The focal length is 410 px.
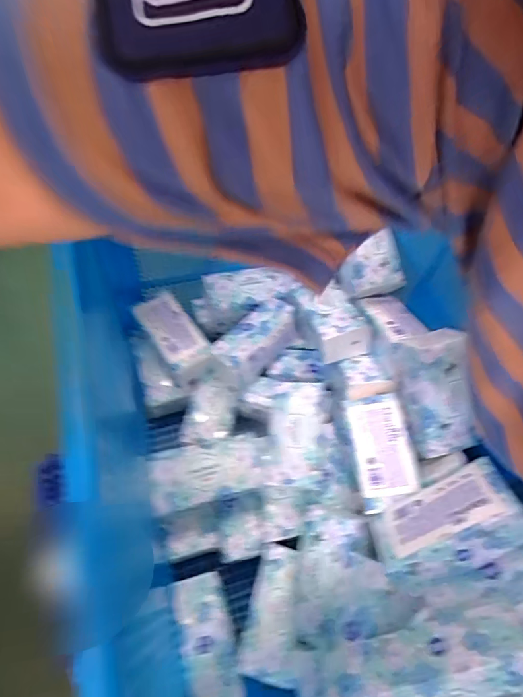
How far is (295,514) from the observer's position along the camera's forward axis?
27.81 inches

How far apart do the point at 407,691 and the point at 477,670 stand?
0.243ft

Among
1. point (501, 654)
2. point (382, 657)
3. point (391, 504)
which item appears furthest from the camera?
point (391, 504)

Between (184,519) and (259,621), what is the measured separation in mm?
190

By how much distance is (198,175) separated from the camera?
0.392 ft

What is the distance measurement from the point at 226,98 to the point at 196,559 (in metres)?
0.742

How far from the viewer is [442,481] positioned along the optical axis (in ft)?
1.811

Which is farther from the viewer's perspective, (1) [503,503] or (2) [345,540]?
(2) [345,540]

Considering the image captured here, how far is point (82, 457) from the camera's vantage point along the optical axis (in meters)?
0.772

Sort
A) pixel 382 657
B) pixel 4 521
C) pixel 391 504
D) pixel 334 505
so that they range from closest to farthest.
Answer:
pixel 382 657 → pixel 391 504 → pixel 334 505 → pixel 4 521

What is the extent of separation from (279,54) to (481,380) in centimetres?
19.4

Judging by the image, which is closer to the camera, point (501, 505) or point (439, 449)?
point (501, 505)

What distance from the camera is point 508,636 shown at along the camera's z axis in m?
0.418

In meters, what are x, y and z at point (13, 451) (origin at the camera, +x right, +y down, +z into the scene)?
(-0.651, 0.271, 1.077)

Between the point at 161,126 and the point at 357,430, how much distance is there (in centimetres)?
59.7

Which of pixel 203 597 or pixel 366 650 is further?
pixel 203 597

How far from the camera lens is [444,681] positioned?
16.48 inches

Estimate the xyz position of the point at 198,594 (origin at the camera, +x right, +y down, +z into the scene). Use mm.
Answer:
(-95, 370, 617)

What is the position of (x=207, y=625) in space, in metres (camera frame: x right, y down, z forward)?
(-0.079, 0.405, 0.601)

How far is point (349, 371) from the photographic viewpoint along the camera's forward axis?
0.703 metres

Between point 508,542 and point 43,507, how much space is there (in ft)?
2.425

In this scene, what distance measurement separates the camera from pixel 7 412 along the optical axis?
3.434 feet

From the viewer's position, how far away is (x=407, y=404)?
64.0 centimetres
